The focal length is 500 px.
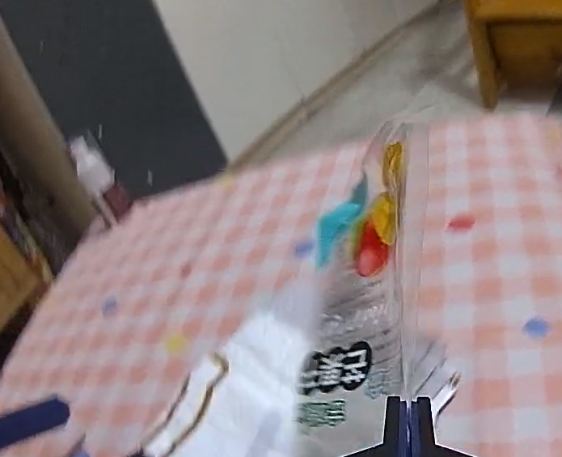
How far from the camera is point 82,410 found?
0.936ft

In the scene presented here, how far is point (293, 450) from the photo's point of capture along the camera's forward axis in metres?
0.199

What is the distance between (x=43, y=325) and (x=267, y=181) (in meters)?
0.231

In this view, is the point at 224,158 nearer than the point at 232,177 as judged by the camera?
No

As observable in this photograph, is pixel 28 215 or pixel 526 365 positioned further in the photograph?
pixel 28 215

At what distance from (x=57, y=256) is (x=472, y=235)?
1401mm

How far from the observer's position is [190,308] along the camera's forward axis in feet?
1.039

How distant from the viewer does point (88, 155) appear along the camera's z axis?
1.477ft

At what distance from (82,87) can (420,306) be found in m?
1.061

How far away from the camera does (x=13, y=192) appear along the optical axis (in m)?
1.337

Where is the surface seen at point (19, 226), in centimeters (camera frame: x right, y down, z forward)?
(-77.4, -2.9, 132.2)

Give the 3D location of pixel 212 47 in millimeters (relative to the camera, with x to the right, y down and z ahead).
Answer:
(-212, -505, 1335)

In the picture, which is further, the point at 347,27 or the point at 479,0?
the point at 347,27

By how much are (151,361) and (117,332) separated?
5.8cm

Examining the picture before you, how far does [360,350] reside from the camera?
0.168 metres

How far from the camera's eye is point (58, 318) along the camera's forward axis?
39.3cm

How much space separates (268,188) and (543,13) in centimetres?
100.6

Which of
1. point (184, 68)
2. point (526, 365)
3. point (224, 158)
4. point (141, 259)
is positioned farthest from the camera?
point (224, 158)

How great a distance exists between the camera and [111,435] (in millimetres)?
255

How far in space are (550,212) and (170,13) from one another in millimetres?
1202

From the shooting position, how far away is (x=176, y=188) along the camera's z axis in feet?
4.295

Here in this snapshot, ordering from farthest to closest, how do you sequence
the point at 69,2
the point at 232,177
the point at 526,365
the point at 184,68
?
1. the point at 184,68
2. the point at 69,2
3. the point at 232,177
4. the point at 526,365

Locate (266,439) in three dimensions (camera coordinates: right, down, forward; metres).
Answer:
(-0.010, 0.093, 0.210)
